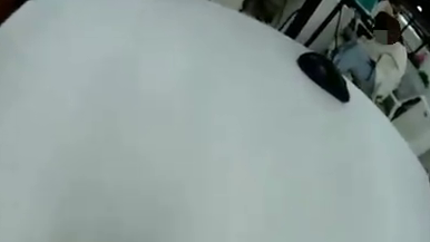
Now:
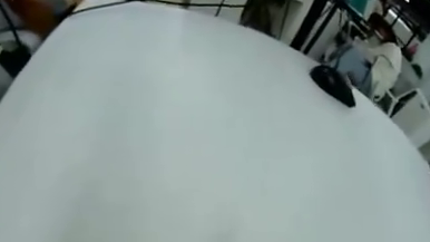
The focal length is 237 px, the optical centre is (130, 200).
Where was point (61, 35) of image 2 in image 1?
[26, 14]
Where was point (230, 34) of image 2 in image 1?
[213, 16]
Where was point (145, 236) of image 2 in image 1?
[62, 236]
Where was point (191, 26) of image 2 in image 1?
[171, 7]
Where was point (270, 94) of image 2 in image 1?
[246, 81]
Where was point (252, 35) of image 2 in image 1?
[240, 19]
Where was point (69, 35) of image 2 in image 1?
[34, 15]
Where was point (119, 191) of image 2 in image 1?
[42, 184]
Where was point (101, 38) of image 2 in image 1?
[64, 18]
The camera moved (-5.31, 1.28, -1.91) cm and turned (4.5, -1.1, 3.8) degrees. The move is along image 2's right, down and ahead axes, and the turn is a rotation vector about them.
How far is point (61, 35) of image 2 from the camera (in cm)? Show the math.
In image 1: (26, 14)
Lens distortion: too large to triangulate
Depth ≈ 26.1 cm
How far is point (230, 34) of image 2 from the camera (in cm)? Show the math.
In image 1: (213, 16)
Lens distortion: too large to triangulate
Depth ≈ 28.2 cm
